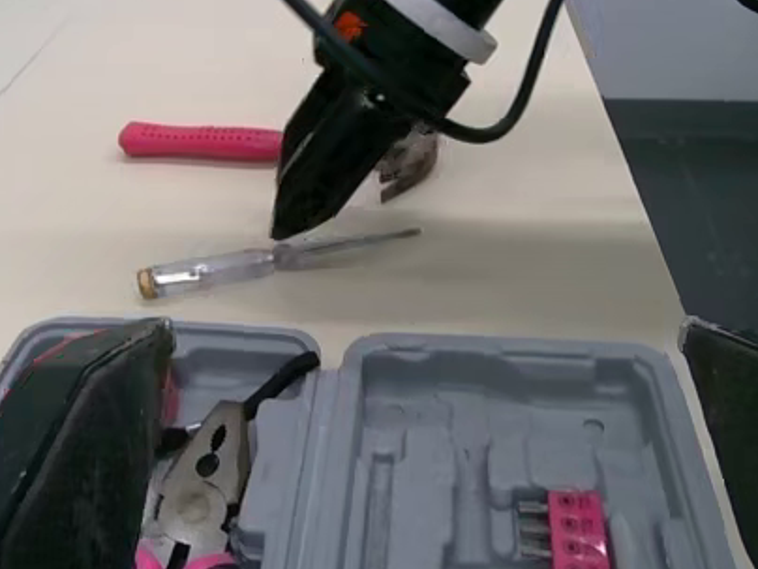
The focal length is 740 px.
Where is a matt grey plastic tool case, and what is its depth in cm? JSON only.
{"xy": [394, 464], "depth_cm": 23.8}
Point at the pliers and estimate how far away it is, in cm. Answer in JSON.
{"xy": [196, 494], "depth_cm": 22.8}
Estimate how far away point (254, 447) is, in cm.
24.7
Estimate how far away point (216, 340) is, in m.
0.277
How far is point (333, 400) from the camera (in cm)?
25.2
